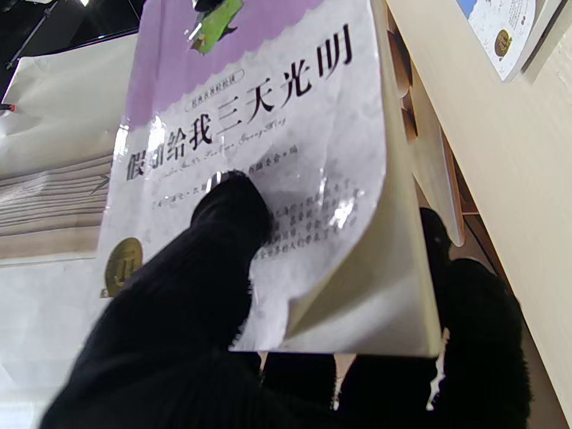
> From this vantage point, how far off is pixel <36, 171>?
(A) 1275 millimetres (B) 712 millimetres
B
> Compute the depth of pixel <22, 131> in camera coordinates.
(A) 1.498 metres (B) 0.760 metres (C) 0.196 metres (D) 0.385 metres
B
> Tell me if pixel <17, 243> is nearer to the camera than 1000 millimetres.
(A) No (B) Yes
B
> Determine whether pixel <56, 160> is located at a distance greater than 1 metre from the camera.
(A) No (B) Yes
A
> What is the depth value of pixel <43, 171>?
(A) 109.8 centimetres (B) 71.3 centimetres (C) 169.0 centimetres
B
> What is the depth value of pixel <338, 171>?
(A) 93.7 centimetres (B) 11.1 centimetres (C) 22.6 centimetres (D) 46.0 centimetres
B
